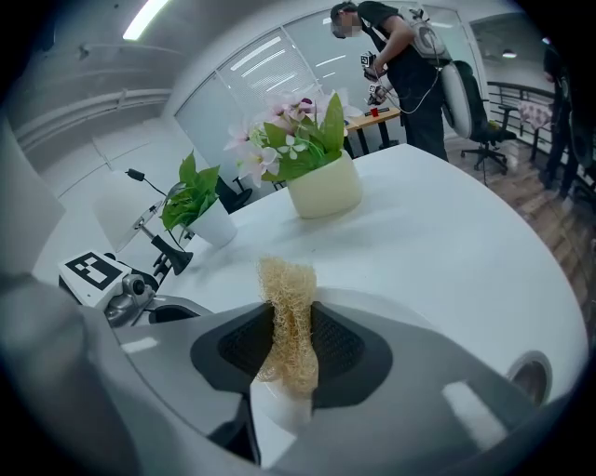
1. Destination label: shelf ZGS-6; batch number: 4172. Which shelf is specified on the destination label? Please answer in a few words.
Shelf ZGS-6
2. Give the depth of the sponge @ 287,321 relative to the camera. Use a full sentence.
Along the camera's viewing axis, the sponge @ 287,321 is 0.096 m out.
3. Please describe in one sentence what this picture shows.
A gripper holds a tan, fibrous object at a white table with potted greenery and pink flowers, while a person in dark clothing is visible in the room behind.
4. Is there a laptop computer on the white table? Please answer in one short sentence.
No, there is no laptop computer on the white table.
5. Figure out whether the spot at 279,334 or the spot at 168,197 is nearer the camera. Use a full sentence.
Checking the spot at 168,197 against the spot at 279,334, the one with less depth is the spot at 279,334.
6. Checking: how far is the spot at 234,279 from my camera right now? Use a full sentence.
Seen from the camera, the spot at 234,279 lies at a depth of 0.222 m.
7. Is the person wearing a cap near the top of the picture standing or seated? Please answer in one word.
Standing
